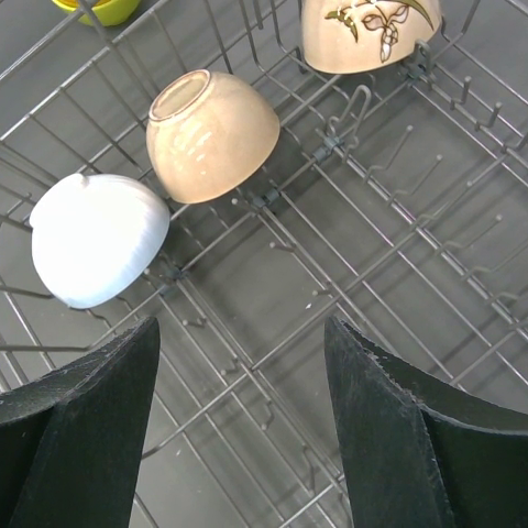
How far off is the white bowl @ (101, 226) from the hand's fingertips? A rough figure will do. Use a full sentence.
The separation between the fingertips and the white bowl @ (101, 226) measures 20 cm.

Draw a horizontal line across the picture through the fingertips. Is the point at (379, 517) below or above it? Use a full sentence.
The point at (379, 517) appears below the fingertips in the picture.

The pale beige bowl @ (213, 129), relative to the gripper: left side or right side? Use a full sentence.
From the hand's current position, the pale beige bowl @ (213, 129) is to the left.

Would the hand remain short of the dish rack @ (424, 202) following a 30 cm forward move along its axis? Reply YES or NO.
NO

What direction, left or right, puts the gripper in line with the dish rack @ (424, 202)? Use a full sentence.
Relative to the gripper, the dish rack @ (424, 202) is on the right.

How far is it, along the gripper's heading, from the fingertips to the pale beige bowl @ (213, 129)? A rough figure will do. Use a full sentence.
Counting only the direction the gripper points, the pale beige bowl @ (213, 129) is ahead of the jaw tips by 20 cm.

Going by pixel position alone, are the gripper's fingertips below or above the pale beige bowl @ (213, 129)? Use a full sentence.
In the image, the gripper's fingertips are below the pale beige bowl @ (213, 129).

